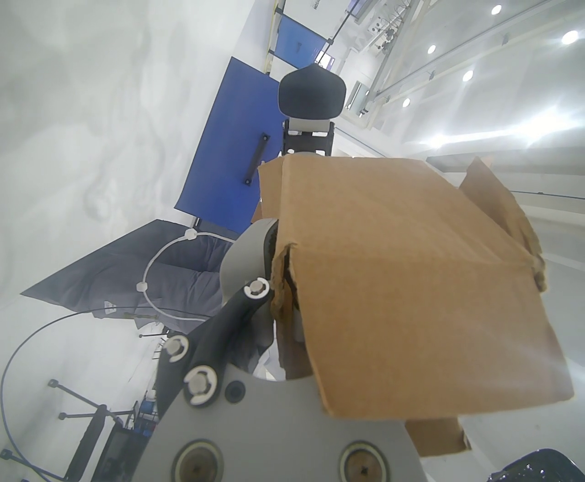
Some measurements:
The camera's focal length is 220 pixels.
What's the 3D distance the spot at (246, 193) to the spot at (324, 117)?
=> 421 mm.
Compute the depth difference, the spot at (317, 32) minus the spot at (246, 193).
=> 3270 mm.
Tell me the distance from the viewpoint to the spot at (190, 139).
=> 420 mm.
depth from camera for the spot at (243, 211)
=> 610 mm.
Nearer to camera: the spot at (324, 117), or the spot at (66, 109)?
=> The spot at (66, 109).
